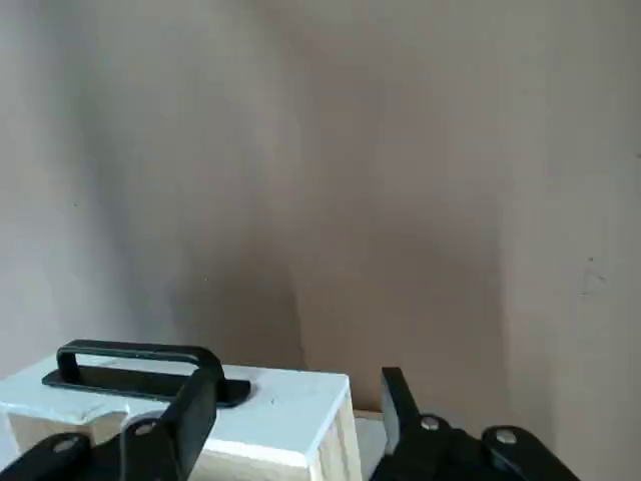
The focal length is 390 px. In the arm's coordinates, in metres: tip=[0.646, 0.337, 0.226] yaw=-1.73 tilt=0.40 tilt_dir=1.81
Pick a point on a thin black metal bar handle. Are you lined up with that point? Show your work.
Thin black metal bar handle: at (192, 355)
Spot straight below the gripper: (401, 241)
Error right in the picture: about -0.119 m
Error up in the picture: about -0.057 m
Picture right, in the arm's axes = (cos(yaw), sin(yaw)) = (cos(-1.73), sin(-1.73)) = (-0.159, -0.987)
Picture up, in the arm's axes = (-sin(yaw), cos(yaw)) = (0.987, -0.159)
Move = error right * picture right + error up * picture up = -0.119 * (-0.159, -0.987) + (-0.057) * (0.987, -0.159) = (-0.037, 0.127) m
Goal = tip + move = (0.646, 0.337) + (-0.037, 0.127) = (0.609, 0.464) m
Distance to move = sqrt((-0.037)^2 + 0.127^2) = 0.132 m
Lined up (within 0.02 m)? 0.132 >= 0.02, so no
